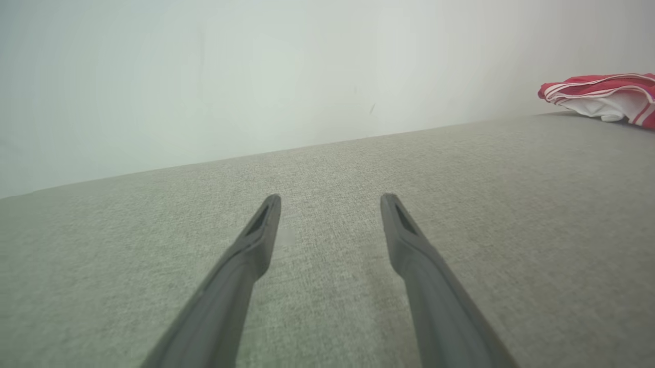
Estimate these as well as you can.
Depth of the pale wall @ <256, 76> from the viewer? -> Estimated at 40.4 cm.
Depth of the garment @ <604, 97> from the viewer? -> Estimated at 32.9 cm.
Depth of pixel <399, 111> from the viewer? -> Estimated at 50.2 cm.
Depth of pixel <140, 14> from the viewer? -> Estimated at 32.6 cm.
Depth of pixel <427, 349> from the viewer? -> Estimated at 6.4 cm.
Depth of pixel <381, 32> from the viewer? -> Estimated at 42.2 cm.
